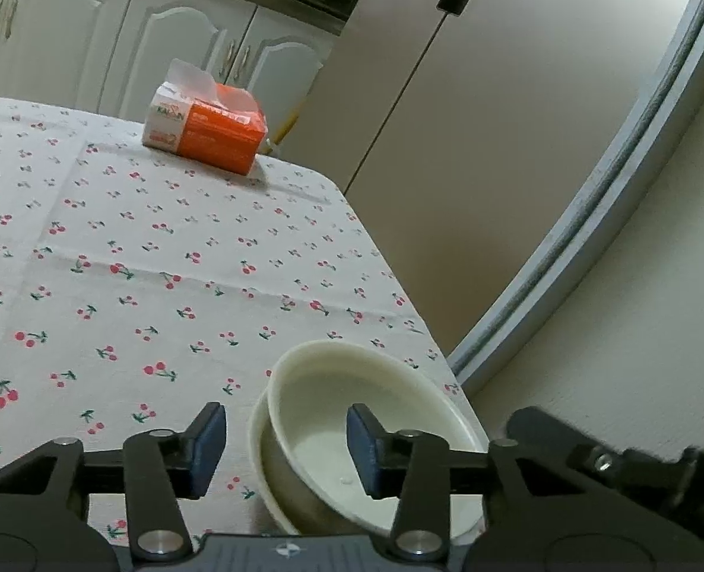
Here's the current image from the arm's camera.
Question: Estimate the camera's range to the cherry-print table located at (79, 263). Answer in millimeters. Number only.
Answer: 230

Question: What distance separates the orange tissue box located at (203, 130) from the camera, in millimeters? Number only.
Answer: 386

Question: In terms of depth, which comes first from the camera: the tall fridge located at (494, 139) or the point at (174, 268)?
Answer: point at (174, 268)

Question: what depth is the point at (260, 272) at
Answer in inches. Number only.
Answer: 12.6

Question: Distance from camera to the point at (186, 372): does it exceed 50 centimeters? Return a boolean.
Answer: false

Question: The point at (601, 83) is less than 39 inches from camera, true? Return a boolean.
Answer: true

